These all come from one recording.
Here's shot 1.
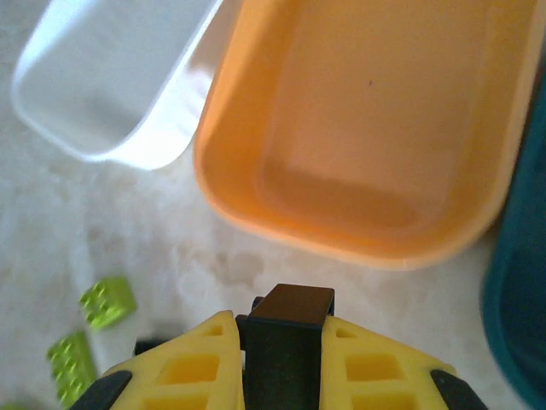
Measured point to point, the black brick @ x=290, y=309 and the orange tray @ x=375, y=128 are 178 millimetres apart.
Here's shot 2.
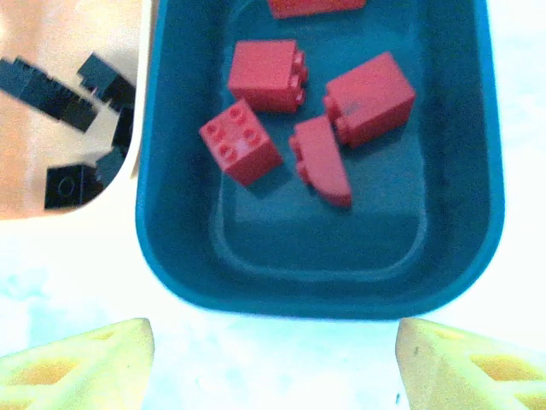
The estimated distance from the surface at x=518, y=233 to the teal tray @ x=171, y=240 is 190 millimetres.
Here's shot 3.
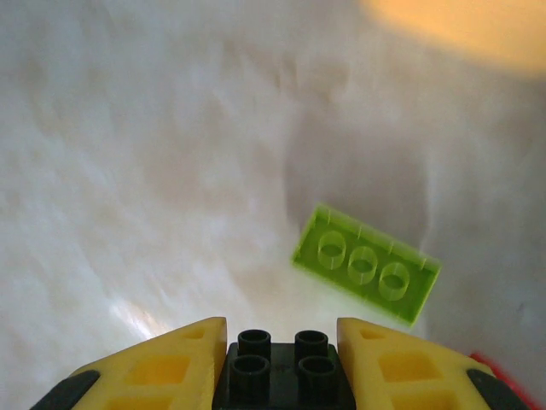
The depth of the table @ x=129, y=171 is 194 millimetres.
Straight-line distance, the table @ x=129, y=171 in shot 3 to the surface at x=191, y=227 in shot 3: 51 millimetres.
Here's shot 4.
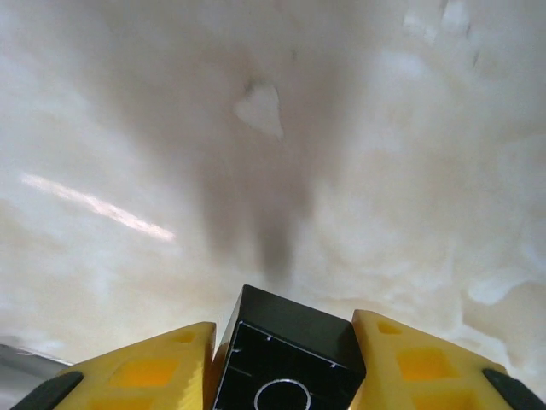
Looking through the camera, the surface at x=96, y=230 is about 99 millimetres away.
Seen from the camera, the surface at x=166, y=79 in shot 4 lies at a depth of 90 millimetres.
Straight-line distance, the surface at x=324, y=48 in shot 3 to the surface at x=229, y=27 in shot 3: 58 millimetres.
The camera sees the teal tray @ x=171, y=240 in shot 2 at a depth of 179 millimetres.
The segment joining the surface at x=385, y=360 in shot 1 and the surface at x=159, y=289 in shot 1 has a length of 231 millimetres.
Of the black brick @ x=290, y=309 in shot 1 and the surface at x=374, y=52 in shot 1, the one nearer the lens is the black brick @ x=290, y=309 in shot 1.
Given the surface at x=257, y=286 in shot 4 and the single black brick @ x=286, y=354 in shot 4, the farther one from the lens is the surface at x=257, y=286 in shot 4.
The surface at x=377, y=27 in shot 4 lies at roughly 88 millimetres from the camera.
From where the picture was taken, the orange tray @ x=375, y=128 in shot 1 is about 229 millimetres away.
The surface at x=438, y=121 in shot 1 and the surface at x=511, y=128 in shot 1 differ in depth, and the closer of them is the surface at x=511, y=128 in shot 1.
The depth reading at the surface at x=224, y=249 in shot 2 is 216 millimetres.
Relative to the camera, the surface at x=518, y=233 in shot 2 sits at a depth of 184 millimetres.
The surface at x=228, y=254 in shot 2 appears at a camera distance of 215 millimetres.
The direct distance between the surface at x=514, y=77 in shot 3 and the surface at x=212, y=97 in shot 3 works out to 161 millimetres.
